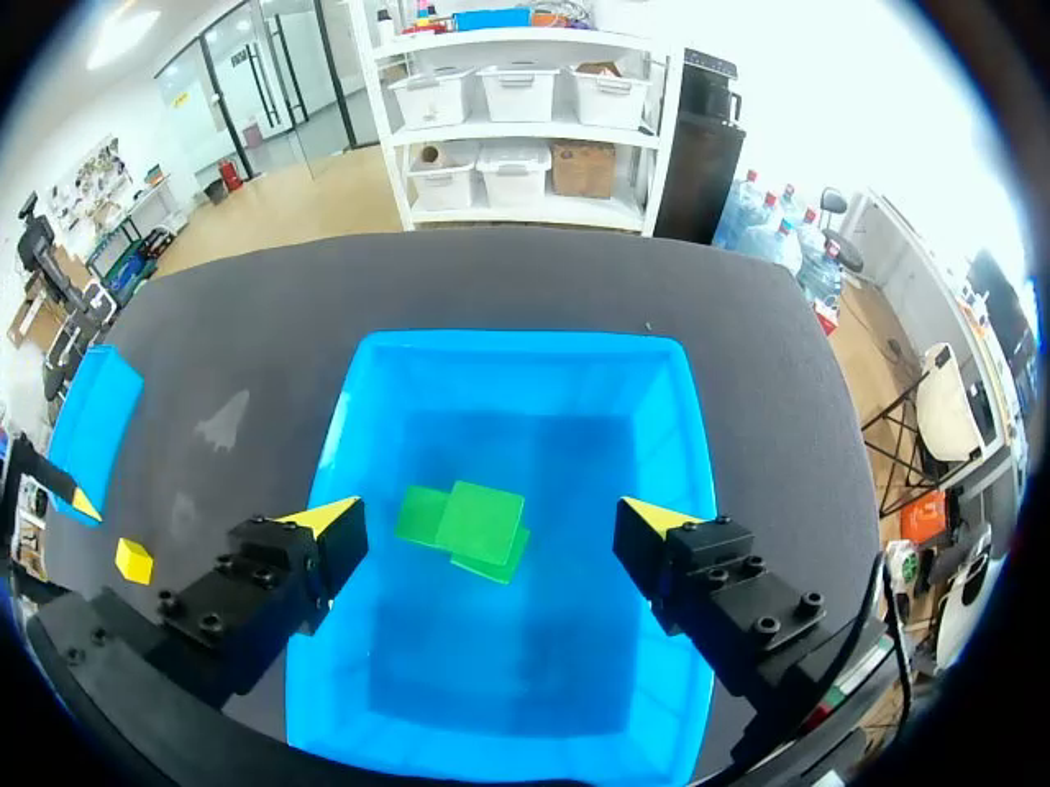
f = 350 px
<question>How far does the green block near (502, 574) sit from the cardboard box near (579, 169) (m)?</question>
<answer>1.516 meters</answer>
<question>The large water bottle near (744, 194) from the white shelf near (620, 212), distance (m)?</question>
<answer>0.580 meters</answer>
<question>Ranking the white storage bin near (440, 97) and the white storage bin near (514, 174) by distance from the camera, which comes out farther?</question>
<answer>the white storage bin near (514, 174)</answer>
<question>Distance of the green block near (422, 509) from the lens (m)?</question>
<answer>0.172 meters</answer>
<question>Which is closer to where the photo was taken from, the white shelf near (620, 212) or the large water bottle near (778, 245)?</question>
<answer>the large water bottle</answer>
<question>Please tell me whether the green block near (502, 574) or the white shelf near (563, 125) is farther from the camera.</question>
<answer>the white shelf</answer>
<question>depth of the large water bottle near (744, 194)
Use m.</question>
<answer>1.044 meters</answer>
